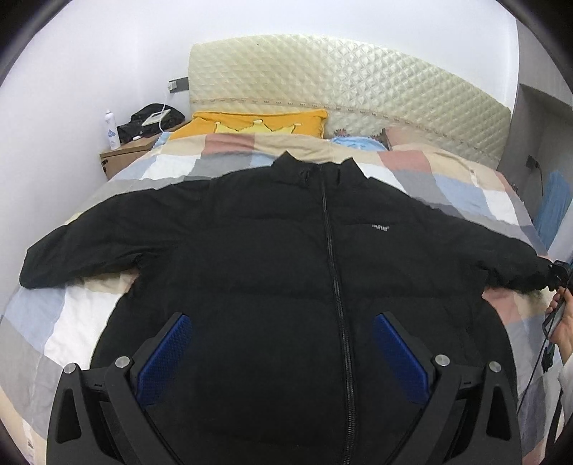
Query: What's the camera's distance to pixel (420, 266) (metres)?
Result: 0.291
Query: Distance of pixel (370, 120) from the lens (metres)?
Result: 0.826
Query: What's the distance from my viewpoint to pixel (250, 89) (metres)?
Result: 0.820
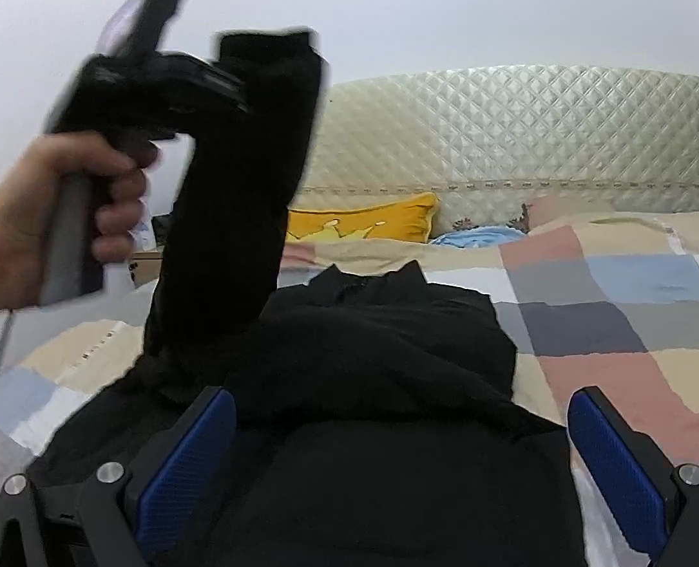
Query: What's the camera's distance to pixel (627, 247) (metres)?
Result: 0.694
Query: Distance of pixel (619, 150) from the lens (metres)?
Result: 0.886
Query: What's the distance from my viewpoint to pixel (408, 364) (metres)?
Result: 0.383
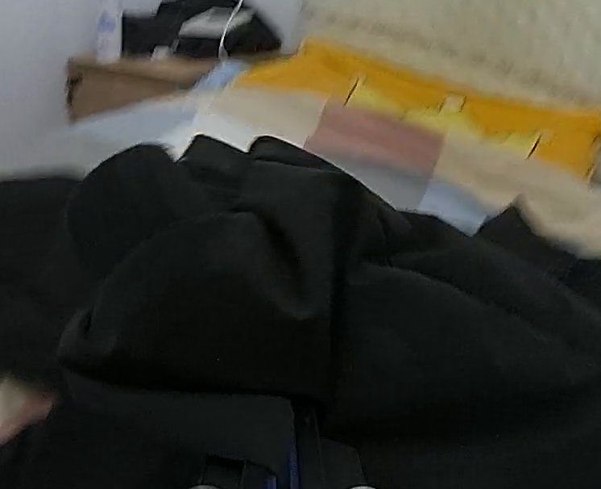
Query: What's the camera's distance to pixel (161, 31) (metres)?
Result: 1.099
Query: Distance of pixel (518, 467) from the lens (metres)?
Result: 0.119
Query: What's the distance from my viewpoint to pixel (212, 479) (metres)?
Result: 0.085
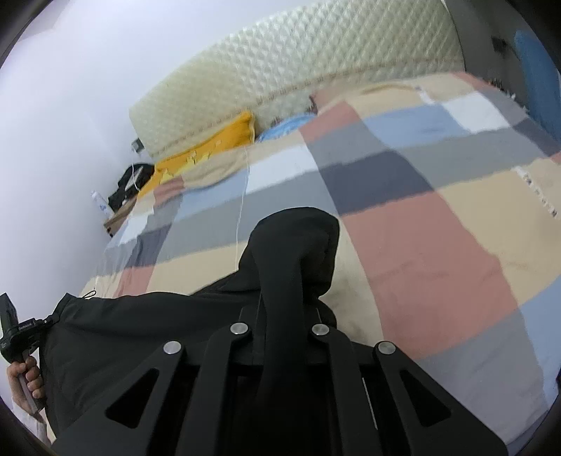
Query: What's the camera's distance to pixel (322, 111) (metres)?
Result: 0.632
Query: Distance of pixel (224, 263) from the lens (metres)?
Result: 0.377
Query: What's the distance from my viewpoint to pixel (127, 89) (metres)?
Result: 0.843
